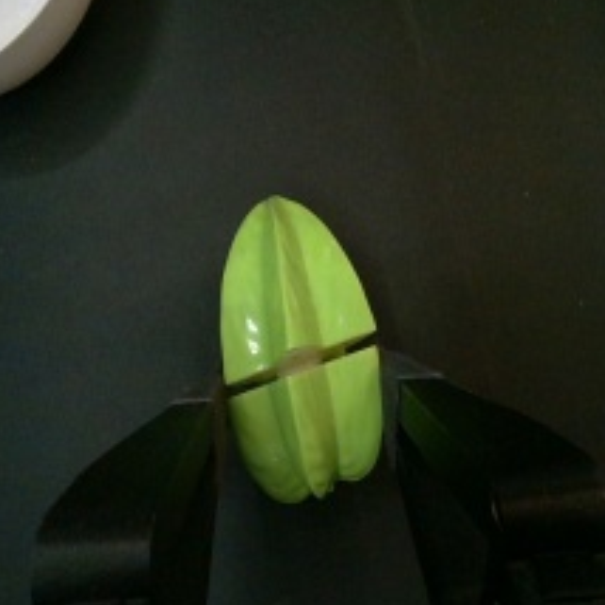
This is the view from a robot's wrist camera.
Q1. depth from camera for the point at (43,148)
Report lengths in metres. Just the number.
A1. 0.155

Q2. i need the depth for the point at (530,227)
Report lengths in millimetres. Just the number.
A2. 160

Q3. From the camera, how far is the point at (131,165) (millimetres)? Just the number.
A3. 156

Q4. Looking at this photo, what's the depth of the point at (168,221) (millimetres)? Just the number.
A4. 156

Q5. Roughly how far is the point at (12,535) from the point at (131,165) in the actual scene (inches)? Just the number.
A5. 4.2

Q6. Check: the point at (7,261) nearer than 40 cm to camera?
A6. yes

